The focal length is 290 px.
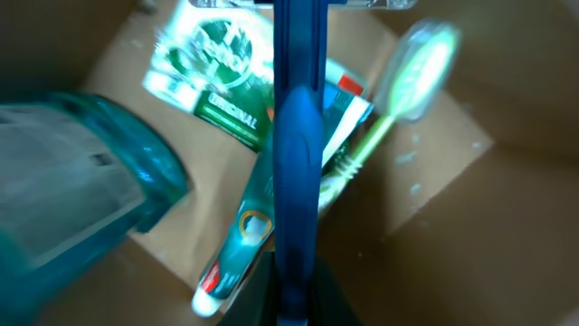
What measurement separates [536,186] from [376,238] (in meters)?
0.078

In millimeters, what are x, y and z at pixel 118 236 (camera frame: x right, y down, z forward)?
(-63, 27, 106)

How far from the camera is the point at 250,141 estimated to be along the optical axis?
135 millimetres

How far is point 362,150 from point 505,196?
69mm

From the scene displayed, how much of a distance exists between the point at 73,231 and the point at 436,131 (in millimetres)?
161

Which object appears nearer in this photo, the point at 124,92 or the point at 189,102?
the point at 189,102

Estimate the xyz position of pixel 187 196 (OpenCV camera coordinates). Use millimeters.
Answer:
(-59, 19, 168)

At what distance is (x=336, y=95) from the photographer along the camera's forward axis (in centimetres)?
11.8

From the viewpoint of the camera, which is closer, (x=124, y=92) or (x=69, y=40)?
(x=69, y=40)

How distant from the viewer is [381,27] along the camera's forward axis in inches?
5.65

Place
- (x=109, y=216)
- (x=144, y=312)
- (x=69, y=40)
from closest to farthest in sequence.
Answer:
(x=109, y=216)
(x=69, y=40)
(x=144, y=312)

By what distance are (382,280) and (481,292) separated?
50mm

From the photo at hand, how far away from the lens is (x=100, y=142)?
119 millimetres

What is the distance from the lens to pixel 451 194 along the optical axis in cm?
15.3

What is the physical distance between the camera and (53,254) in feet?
0.263

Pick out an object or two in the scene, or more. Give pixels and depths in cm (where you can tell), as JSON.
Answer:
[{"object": "container", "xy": [434, 208], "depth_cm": 15.5}, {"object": "green packet", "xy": [213, 77], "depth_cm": 12.7}, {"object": "thin blue strip", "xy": [297, 136]}, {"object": "tube", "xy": [242, 249], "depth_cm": 13.6}, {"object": "teal bottle", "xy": [73, 189], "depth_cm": 9.5}, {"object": "toothbrush", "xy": [412, 67], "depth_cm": 10.0}]

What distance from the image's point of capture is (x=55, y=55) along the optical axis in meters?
0.125

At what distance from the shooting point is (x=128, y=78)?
0.509 feet
